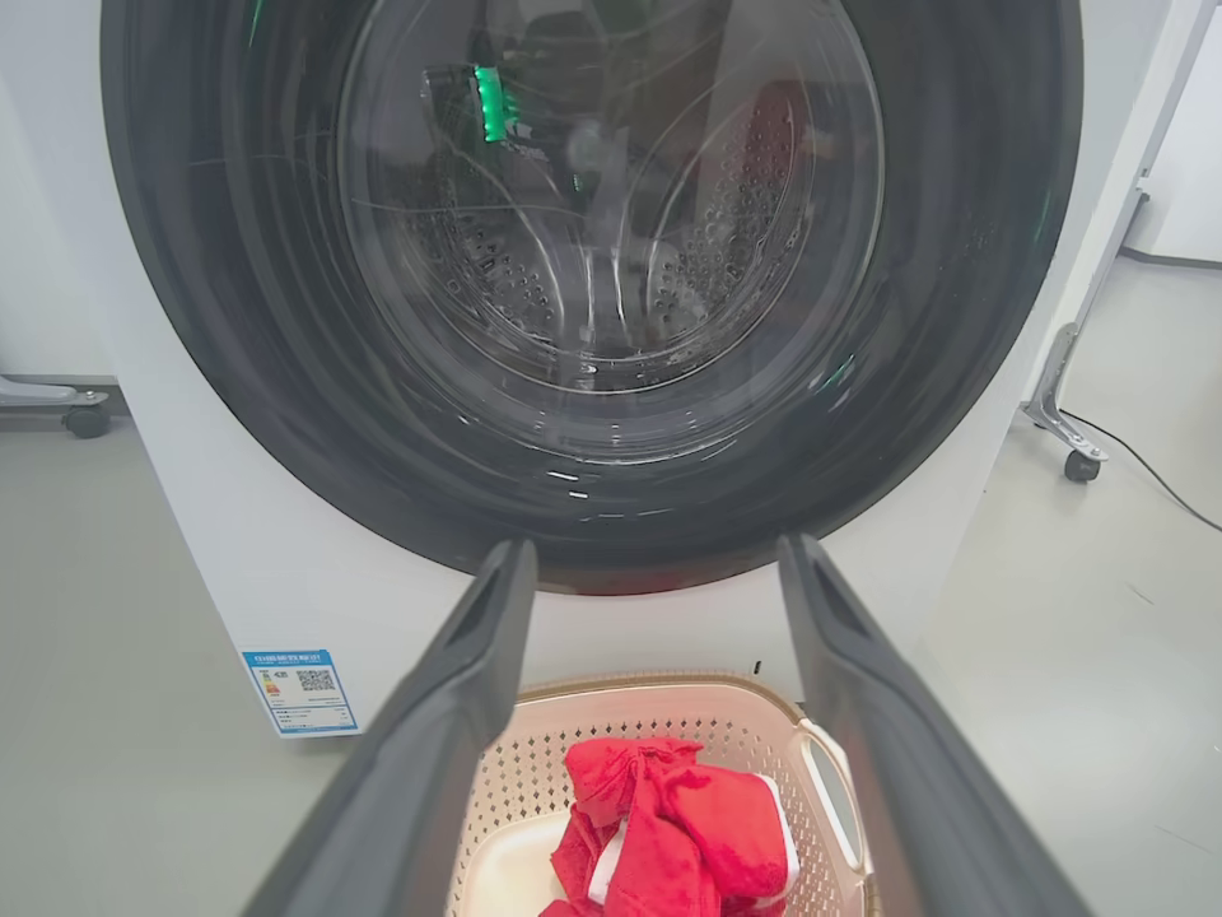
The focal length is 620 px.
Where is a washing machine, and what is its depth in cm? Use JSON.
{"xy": [563, 271], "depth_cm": 37.8}
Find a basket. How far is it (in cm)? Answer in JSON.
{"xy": [722, 711], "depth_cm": 45.8}
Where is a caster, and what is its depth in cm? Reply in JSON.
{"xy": [1078, 466], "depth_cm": 104.8}
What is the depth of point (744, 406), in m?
0.410
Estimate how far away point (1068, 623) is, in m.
0.744
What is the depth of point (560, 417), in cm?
41.5
